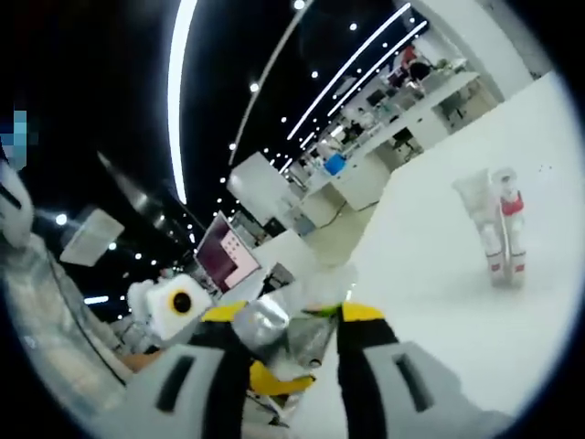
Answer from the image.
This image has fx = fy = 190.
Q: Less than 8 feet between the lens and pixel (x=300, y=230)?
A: No.
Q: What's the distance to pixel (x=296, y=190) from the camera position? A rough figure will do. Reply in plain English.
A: The range from the camera to pixel (x=296, y=190) is 13 feet.
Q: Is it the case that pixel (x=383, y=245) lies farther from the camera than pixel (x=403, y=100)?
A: No.
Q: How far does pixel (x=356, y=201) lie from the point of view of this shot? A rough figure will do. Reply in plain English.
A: Relative to the camera, pixel (x=356, y=201) sits at a depth of 10 feet.
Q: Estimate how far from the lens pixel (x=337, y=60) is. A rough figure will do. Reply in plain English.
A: Pixel (x=337, y=60) lies at roughly 11 feet from the camera.
